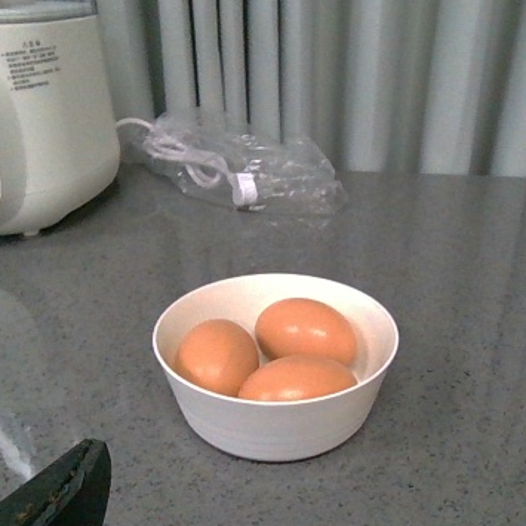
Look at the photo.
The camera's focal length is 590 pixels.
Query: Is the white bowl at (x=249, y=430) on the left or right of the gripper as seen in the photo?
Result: left
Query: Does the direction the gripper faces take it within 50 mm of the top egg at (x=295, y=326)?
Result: No
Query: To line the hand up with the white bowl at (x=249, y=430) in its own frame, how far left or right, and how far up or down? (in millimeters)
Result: left: 26 / down: 94
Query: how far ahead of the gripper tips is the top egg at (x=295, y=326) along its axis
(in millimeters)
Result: 189
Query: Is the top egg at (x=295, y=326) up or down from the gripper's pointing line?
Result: down
